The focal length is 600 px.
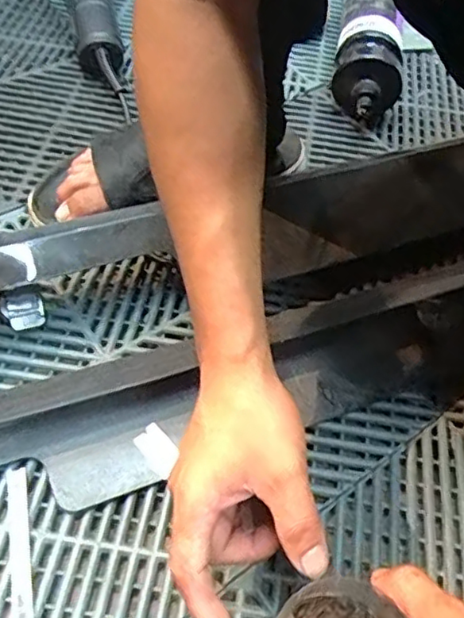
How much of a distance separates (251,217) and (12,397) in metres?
0.23

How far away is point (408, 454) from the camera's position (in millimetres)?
473

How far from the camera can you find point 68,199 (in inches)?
22.03

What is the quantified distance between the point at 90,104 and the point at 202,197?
1.350ft

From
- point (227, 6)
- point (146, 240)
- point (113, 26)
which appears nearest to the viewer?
point (227, 6)

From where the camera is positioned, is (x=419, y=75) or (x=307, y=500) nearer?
(x=307, y=500)

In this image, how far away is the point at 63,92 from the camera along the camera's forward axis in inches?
27.63

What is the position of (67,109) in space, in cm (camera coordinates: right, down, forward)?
(-18.8, -22.9, 68.6)

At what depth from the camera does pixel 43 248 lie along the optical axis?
1.594 feet

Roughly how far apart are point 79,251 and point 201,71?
21.5 cm

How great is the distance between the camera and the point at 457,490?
46.0 cm

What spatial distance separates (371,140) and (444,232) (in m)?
0.17

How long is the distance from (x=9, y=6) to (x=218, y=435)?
69.7 centimetres

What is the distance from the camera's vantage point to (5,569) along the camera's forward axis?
42.3cm

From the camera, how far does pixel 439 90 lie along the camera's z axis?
29.26 inches

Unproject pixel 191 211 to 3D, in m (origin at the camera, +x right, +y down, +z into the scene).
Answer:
(-0.023, -0.058, 0.352)

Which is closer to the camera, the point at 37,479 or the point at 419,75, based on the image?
the point at 37,479

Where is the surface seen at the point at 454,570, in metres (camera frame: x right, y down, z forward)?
(0.156, 0.183, 0.429)

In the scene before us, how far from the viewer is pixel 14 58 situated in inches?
28.89

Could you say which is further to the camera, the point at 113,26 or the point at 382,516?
the point at 113,26

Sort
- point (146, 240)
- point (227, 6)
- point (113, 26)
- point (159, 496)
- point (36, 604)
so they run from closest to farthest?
point (227, 6)
point (36, 604)
point (159, 496)
point (146, 240)
point (113, 26)

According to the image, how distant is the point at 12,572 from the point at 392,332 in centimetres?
33.8

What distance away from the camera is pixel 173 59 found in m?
0.33
